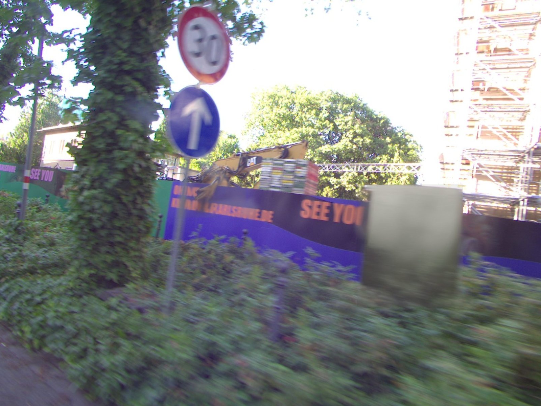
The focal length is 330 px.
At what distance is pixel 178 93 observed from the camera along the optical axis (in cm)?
264

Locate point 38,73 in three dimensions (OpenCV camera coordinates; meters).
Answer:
(-2.30, -1.23, 3.47)

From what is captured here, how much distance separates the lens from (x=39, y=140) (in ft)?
194

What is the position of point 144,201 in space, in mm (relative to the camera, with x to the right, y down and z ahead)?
(-1465, -15, 3963)

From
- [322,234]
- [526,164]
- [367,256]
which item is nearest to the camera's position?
[367,256]

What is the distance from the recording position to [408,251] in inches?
227

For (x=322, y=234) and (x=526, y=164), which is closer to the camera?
(x=322, y=234)

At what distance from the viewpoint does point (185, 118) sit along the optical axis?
2729mm

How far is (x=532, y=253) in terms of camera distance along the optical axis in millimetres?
5077

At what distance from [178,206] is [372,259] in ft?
16.4

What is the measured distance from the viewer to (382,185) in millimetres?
39307

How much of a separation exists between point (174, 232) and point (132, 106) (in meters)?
5.06

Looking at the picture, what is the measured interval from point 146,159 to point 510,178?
17.9 m

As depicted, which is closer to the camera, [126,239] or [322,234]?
[126,239]

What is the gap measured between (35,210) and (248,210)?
5.30 m

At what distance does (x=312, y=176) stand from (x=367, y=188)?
36.5 meters

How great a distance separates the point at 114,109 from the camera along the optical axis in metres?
3.75

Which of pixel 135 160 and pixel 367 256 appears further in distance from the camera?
pixel 367 256

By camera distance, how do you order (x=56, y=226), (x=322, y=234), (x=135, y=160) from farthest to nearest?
(x=56, y=226)
(x=322, y=234)
(x=135, y=160)

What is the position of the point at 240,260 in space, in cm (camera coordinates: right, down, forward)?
(-55, 100, 608)

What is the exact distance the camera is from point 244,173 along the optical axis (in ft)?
46.7

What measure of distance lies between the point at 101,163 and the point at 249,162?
1011 cm

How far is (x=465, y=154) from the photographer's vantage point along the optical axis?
15.8 metres
